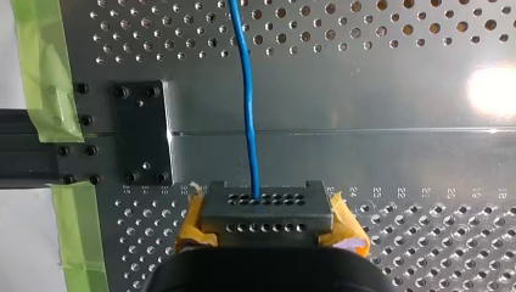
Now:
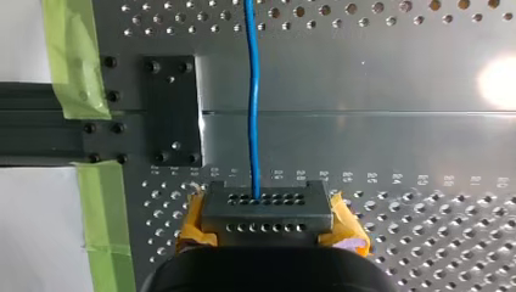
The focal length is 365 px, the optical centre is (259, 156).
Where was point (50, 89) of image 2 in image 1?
[26, 114]
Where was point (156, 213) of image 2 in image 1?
[129, 230]
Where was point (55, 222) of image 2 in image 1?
[32, 241]
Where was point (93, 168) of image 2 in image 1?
[67, 189]
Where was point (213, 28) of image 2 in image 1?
[179, 55]
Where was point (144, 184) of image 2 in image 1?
[116, 203]
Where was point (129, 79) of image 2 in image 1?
[101, 104]
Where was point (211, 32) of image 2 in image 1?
[177, 59]
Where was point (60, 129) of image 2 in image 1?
[35, 152]
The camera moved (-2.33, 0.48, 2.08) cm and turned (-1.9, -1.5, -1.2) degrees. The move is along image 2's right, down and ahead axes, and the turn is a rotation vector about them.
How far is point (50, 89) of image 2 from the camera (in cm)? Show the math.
Same point in image 1: (26, 114)
Lens distortion: small
With the camera's turn undone = (26, 114) rotated by (1.9, 1.5, 1.2) degrees = (39, 98)
Disparity in x = 39 - 50 = -11 px
Pixels from centre = 39 - 259 = -220 px
Depth = (focal length · move right - pixels from centre · move ahead) / disparity = (365 · (-2.33) - (-220) · 2.08) / (-11) = (-850.45 - (-457.6)) / (-11) = -392.85 / (-11) = 35.7 cm
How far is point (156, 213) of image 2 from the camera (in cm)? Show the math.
Same point in image 1: (129, 230)
Lens distortion: small
With the camera's turn undone = (129, 230) rotated by (1.9, 1.5, 1.2) degrees = (139, 214)
Disparity in x = 139 - 156 = -17 px
Pixels from centre = 139 - 259 = -120 px
Depth = (focal length · move right - pixels from centre · move ahead) / disparity = (365 · (-2.33) - (-120) · 2.08) / (-17) = (-850.45 - (-249.6)) / (-17) = -600.85 / (-17) = 35.3 cm
